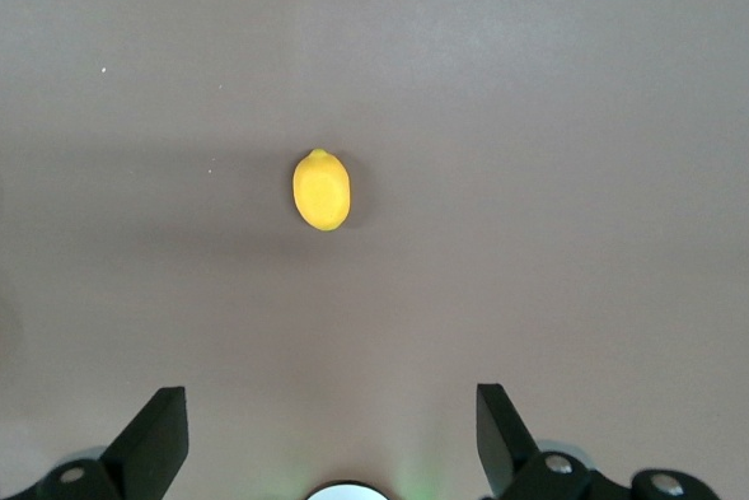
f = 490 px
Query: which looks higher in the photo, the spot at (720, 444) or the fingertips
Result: The fingertips
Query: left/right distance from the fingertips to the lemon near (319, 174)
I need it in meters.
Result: 0.03 m left
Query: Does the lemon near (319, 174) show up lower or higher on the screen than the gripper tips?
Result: Higher
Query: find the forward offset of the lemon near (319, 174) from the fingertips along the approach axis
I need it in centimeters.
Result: Roughly 37 cm
